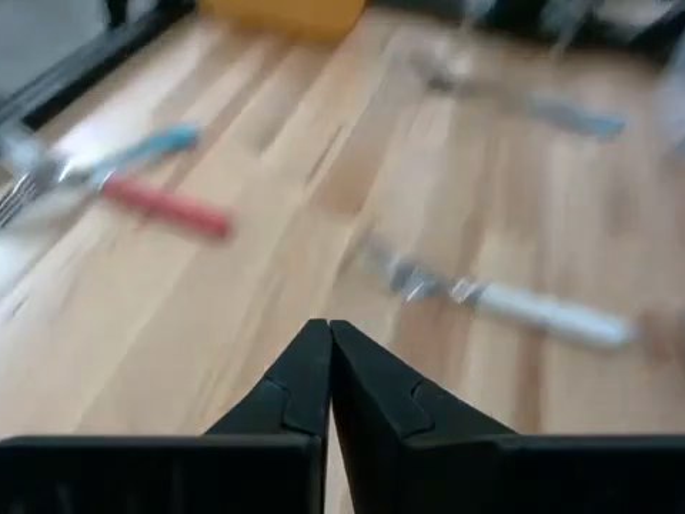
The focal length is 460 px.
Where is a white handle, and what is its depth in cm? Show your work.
Location: (574, 321)
Endpoints: (479, 296), (630, 338)
Apparent size = sqrt((630 - 479)**2 + (338 - 296)**2) = 157 px
True size ~ 9.0 cm
Depth = focal length * true size / apparent size = 460 * 9.0 / 157 = 26.4 cm
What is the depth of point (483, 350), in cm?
27.0
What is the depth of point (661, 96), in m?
0.470
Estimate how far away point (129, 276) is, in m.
0.293
